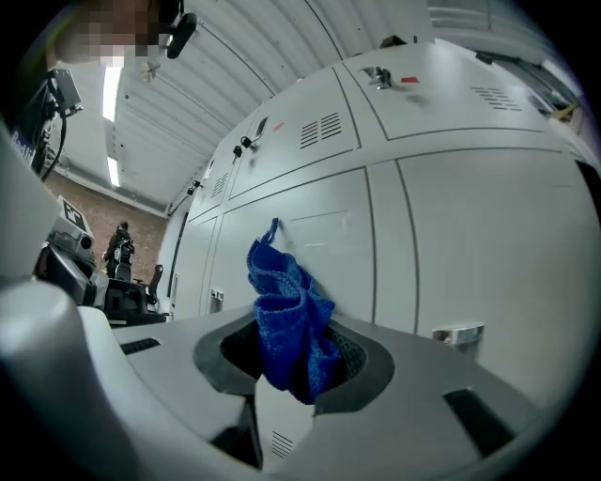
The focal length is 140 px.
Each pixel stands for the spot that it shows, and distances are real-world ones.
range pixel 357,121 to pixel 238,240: 0.243 metres
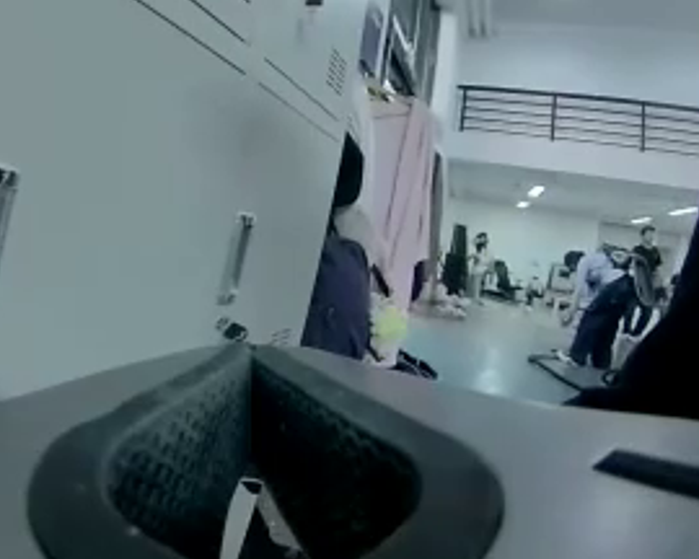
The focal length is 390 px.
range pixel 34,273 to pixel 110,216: 0.072 metres
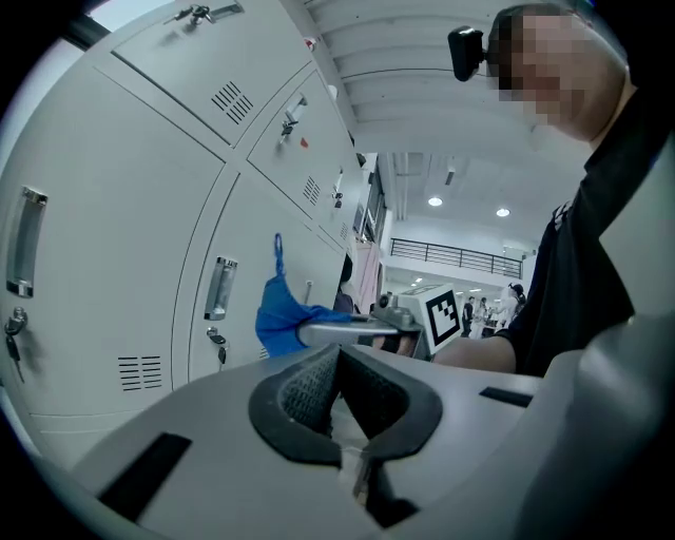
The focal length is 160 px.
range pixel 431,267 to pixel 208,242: 6.136 metres
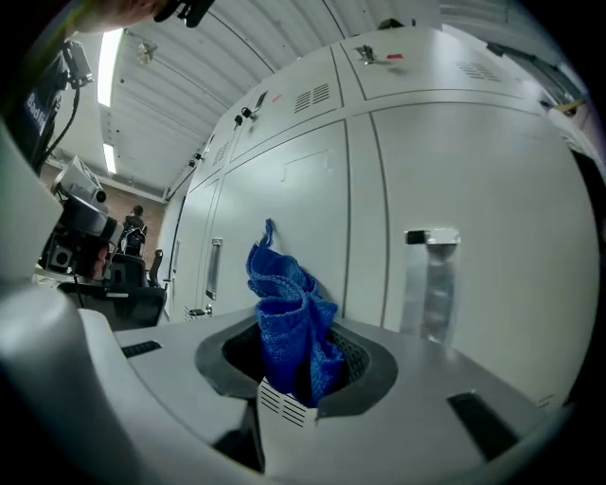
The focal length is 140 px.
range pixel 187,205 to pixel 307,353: 0.563 metres
